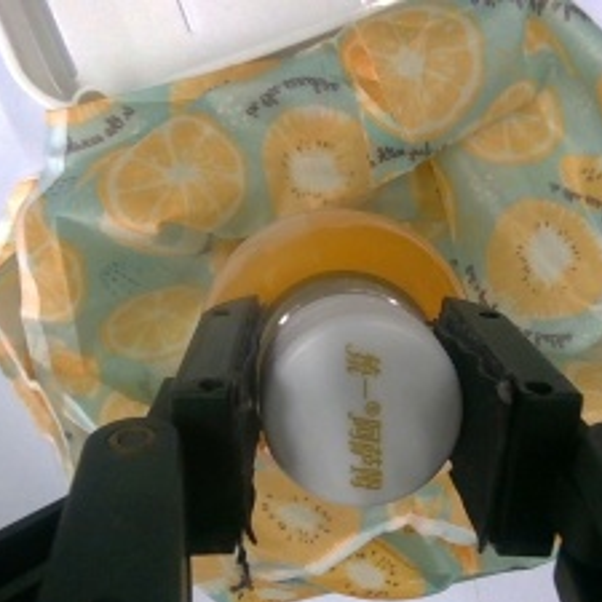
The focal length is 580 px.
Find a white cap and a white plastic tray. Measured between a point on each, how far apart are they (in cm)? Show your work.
White cap: at (359, 391), depth ~ 8.9 cm
White plastic tray: at (105, 46), depth ~ 25.1 cm
Gap across the image ~ 15.8 cm
Depth gap = 25.1 - 8.9 = 16.2 cm
Total distance = sqrt(gap across the image**2 + depth gap**2) = sqrt(15.8**2 + 16.2**2) = 22.6 cm
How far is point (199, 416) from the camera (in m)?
0.08
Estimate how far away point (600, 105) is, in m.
0.21
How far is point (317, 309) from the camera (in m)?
0.09
